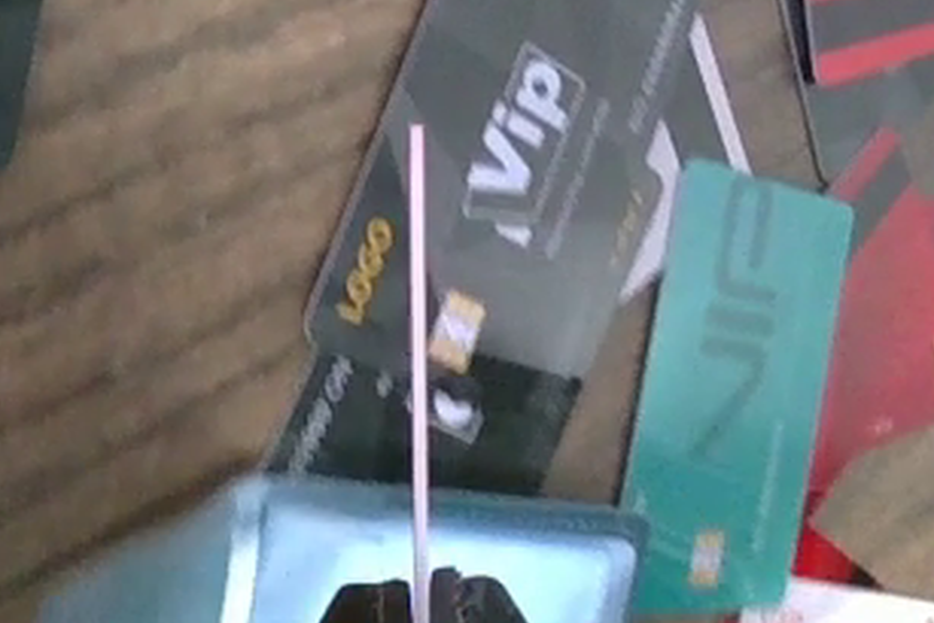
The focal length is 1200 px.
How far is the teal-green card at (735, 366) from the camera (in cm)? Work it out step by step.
Real span: about 8.5 cm
Edge pixels: (694, 612), (767, 184)
Apparent span = sqrt((767 - 694)^2 + (612 - 184)^2) = 434 px
Depth = focal length * real span / apparent span = 1200 * 8.5 / 434 = 23.5 cm
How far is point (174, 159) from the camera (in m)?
0.161
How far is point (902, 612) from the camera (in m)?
0.280
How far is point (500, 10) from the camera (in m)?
0.192
